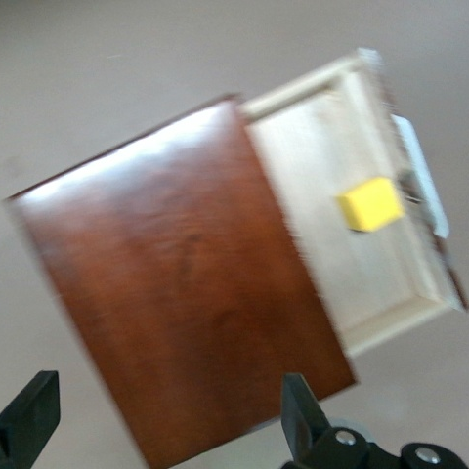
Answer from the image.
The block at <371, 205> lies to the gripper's right.
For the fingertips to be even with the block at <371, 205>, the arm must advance 29.1 cm.
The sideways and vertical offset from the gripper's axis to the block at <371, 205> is 21.9 cm to the right and 7.6 cm up.
